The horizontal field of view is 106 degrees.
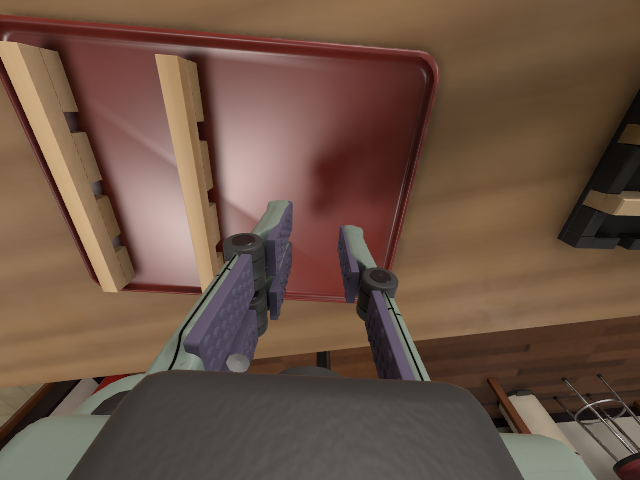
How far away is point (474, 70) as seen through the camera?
15.7 centimetres

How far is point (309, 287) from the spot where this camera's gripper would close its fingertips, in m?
0.110

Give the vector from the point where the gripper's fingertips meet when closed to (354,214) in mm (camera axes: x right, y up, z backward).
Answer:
(31, 27, -67)

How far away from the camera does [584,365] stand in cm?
152.9

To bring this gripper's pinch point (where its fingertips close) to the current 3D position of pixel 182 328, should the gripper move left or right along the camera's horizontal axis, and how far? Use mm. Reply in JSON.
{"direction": "left", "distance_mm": 29}

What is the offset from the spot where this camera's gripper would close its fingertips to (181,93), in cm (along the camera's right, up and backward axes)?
(-7.7, 9.1, -0.7)

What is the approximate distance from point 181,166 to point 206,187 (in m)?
0.022

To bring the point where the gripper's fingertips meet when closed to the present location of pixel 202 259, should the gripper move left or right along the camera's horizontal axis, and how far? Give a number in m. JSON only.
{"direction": "left", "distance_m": 0.090}

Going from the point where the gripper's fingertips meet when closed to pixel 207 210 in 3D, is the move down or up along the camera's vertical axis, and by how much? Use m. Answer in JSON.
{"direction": "up", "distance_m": 0.028}

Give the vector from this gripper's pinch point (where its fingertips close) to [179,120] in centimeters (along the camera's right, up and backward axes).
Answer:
(-8.2, 7.8, -1.4)

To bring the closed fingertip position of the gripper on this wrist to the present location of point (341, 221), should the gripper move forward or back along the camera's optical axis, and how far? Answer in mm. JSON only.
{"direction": "forward", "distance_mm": 70}

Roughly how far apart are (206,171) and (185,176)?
0.056 feet

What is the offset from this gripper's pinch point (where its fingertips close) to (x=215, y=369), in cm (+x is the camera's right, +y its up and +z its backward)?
(-2.4, -2.7, 7.0)

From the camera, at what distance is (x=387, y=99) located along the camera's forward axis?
0.530ft

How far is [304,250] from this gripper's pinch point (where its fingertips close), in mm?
84

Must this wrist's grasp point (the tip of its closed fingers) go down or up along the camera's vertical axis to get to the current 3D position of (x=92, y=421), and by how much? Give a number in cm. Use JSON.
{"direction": "down", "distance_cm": 2.0}

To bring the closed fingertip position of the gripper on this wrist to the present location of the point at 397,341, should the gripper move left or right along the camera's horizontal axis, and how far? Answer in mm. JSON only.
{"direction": "right", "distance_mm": 26}

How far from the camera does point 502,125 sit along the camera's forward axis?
17.2 centimetres

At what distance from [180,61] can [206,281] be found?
0.494 feet

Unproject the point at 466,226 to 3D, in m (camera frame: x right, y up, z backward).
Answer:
(0.126, 0.012, -0.209)
